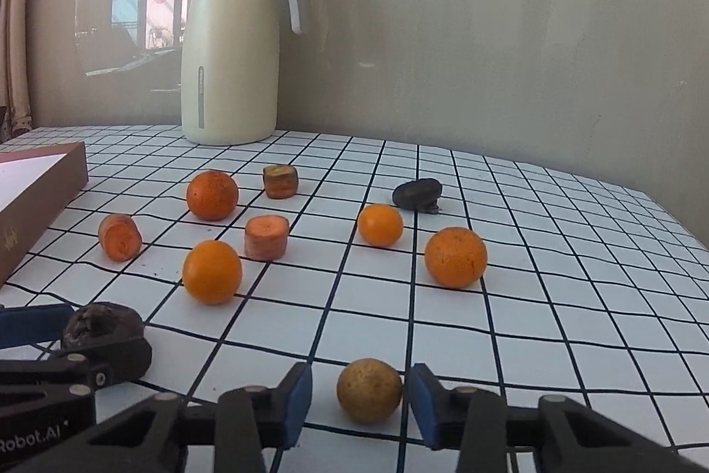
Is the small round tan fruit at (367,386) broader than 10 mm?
Yes
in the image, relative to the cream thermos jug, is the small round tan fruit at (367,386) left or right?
right
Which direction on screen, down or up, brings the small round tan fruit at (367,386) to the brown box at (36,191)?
up
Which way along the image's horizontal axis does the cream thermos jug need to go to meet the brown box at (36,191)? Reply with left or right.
left
